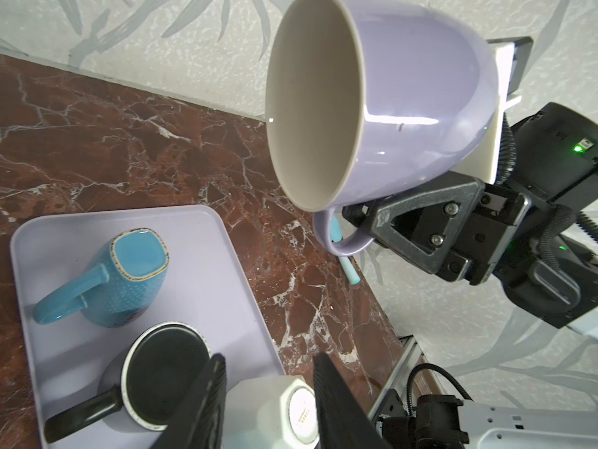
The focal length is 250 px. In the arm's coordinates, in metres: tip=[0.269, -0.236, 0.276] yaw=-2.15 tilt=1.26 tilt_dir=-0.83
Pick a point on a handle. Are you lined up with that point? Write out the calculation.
Handle: at (361, 243)
Going straight down, the gripper lands at: (136, 415)
Offset right in the picture ≈ 0.064 m
Offset up in the picture ≈ 0.073 m
Picture right, in the arm's axes = (cos(yaw), sin(yaw)) = (cos(-2.15), sin(-2.15)) = (-0.547, -0.837)
Picture up, in the arm's axes = (-sin(yaw), cos(yaw)) = (0.837, -0.547)
Move = offset right * picture right + offset up * picture up = 0.064 * (-0.547, -0.837) + 0.073 * (0.837, -0.547) = (0.026, -0.093) m
Goal = tip + move = (0.269, -0.236) + (0.026, -0.093) = (0.295, -0.329) m
Distance to move = sqrt(0.026^2 + (-0.093)^2) = 0.097 m
Lined up (within 0.02 m)? 0.097 >= 0.02, so no
